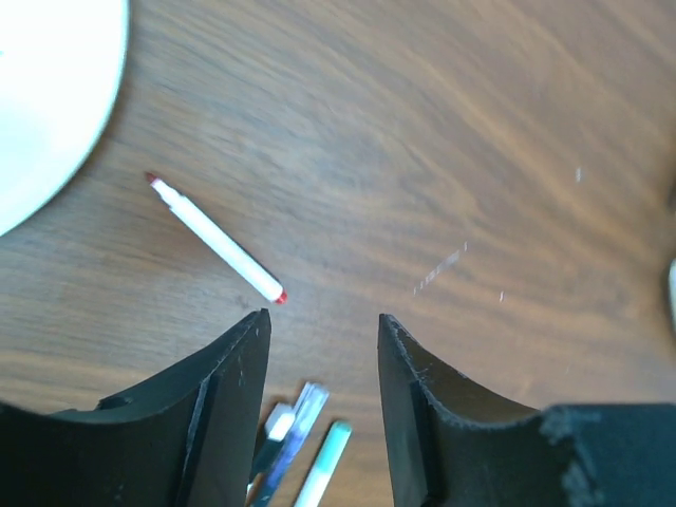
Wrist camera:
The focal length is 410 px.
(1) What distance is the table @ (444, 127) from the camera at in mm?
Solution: It's about 231 millimeters away.
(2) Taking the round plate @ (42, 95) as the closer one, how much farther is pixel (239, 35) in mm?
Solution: About 28 millimeters.
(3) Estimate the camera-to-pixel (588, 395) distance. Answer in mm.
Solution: Its depth is about 358 millimeters.
